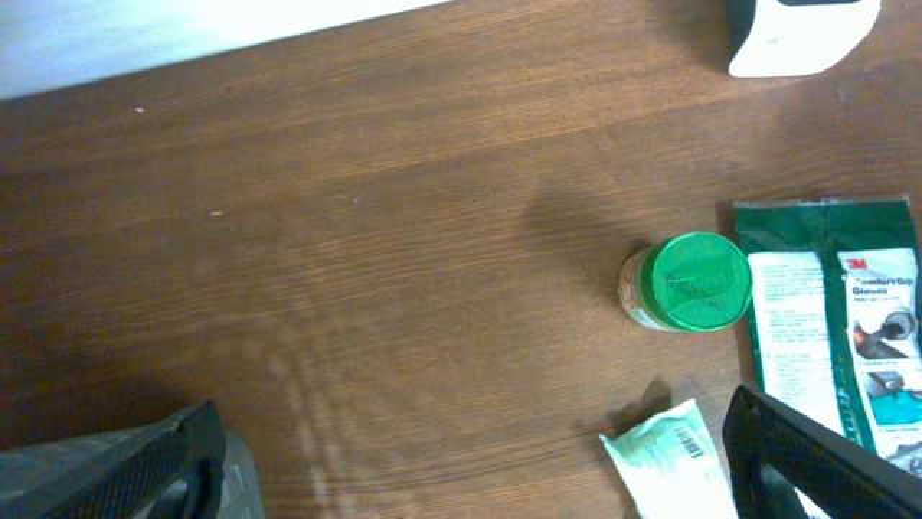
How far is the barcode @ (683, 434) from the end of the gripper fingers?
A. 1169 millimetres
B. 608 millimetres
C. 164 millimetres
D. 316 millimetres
D
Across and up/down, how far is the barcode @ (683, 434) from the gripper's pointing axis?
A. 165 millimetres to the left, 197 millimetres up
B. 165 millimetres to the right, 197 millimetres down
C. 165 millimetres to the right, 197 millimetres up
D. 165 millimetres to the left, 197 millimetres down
B
